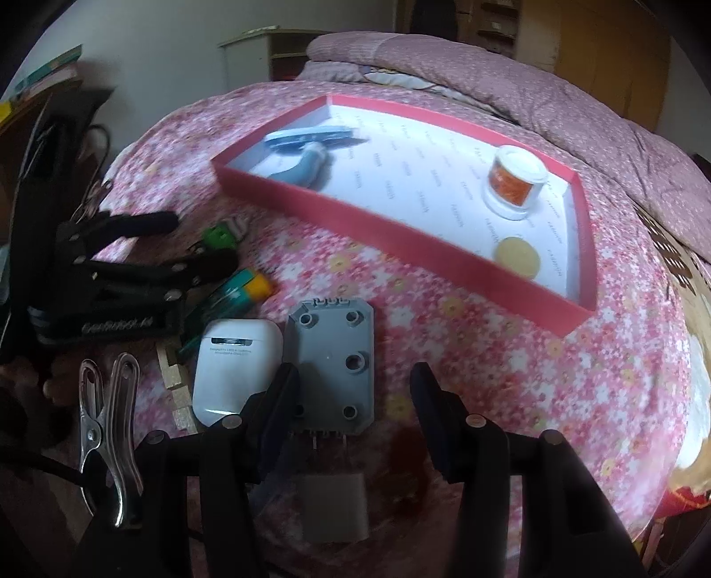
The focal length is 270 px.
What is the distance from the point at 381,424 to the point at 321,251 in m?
0.10

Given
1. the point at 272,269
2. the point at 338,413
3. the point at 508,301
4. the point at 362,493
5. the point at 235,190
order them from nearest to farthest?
1. the point at 362,493
2. the point at 338,413
3. the point at 508,301
4. the point at 272,269
5. the point at 235,190

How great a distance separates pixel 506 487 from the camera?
1.83 inches

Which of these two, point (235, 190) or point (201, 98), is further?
point (201, 98)

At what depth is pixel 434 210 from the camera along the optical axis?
18.1 centimetres

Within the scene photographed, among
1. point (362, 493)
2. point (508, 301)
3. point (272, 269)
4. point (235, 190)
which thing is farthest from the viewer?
point (235, 190)

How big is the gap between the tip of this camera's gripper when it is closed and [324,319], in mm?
31

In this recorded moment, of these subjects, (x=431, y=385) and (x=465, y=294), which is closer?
(x=431, y=385)

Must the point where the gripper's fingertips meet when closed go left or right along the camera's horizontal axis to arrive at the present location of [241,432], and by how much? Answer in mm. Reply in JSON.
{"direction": "left", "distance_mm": 35}

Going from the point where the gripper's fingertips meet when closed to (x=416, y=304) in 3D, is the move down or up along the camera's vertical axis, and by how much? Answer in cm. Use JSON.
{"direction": "up", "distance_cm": 3.3}

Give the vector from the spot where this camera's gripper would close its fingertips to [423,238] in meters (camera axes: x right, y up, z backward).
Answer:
(0.033, 0.067, -0.003)

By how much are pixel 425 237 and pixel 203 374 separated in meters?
0.12

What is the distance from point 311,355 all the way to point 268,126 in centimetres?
21.6

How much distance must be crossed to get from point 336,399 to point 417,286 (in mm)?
77

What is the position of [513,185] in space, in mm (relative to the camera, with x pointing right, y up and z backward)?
(106, 76, -151)

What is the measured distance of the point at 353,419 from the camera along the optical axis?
11.0cm

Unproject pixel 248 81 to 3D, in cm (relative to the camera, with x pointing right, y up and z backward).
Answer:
(-59.7, 120.9, -107.8)

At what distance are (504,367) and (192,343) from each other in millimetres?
166

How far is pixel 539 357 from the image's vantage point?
4.94 inches

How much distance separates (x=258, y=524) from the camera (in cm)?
8.7

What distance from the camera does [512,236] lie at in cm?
17.0

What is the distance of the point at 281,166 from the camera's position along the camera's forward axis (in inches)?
8.48

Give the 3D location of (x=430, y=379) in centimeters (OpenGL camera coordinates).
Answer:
(2.9, -3.1, -9.9)

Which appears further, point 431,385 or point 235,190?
point 235,190

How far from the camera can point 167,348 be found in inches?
4.77

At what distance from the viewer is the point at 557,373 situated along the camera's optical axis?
0.390 feet

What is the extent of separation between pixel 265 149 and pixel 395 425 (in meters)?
0.25
